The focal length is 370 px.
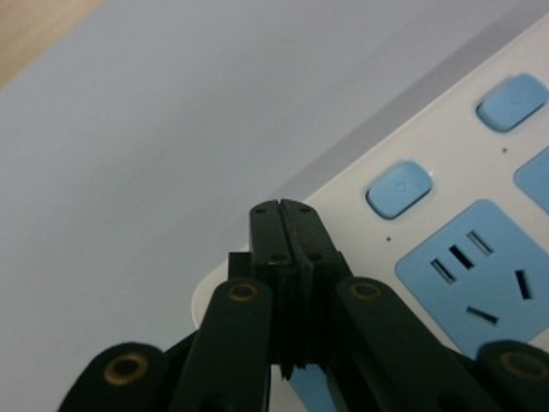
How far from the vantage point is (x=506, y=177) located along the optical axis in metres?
0.110

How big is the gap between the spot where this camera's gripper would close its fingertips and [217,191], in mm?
52

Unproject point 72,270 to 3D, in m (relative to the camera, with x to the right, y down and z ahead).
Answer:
(-0.088, 0.028, 0.157)

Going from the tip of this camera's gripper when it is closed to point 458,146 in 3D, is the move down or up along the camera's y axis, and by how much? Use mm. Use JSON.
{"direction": "up", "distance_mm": 25}

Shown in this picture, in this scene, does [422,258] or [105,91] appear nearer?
[422,258]

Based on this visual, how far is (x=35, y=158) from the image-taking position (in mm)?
176

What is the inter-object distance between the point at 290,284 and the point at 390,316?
21 millimetres

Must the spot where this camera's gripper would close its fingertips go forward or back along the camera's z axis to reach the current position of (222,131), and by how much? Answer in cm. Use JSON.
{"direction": "forward", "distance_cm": 4.9}

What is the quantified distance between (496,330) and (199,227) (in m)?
0.106

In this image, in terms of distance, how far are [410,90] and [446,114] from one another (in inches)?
1.63

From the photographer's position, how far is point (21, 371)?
14.8 centimetres

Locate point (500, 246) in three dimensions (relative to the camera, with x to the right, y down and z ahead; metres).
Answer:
(0.062, 0.011, 0.106)

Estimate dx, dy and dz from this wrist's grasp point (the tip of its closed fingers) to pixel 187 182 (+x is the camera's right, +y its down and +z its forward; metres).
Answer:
(-0.040, -0.018, 0.045)

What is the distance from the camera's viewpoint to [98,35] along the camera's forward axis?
0.190 metres

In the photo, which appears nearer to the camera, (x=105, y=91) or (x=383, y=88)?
(x=383, y=88)

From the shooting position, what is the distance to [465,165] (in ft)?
0.369

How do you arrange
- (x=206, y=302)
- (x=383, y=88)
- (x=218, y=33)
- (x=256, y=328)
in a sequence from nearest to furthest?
(x=256, y=328) → (x=206, y=302) → (x=383, y=88) → (x=218, y=33)

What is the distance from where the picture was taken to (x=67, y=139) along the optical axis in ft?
0.576

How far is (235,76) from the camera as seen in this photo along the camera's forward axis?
6.68 inches

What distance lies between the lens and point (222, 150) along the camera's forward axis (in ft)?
0.527

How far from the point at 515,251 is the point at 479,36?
0.098m

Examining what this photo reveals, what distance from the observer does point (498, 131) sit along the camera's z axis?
114 mm

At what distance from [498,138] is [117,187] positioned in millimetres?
146

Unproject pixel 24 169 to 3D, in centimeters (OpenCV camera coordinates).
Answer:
(-12.3, -1.8, 17.5)

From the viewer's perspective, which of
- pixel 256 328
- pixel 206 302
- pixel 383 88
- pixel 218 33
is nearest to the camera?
pixel 256 328

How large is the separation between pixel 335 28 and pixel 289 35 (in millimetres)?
21
